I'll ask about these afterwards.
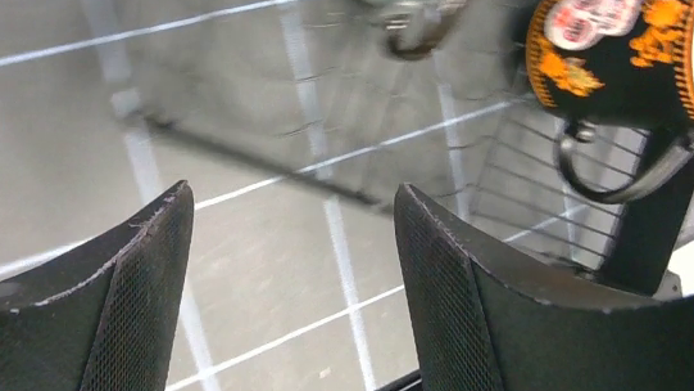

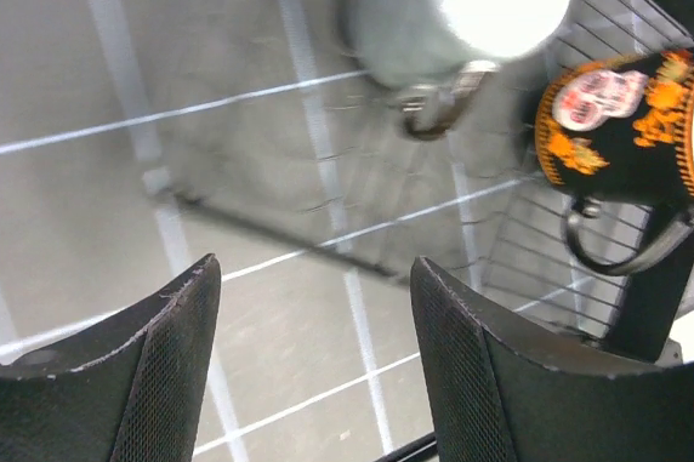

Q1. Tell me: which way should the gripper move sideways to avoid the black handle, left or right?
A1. left

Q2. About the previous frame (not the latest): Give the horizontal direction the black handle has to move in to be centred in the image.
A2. left

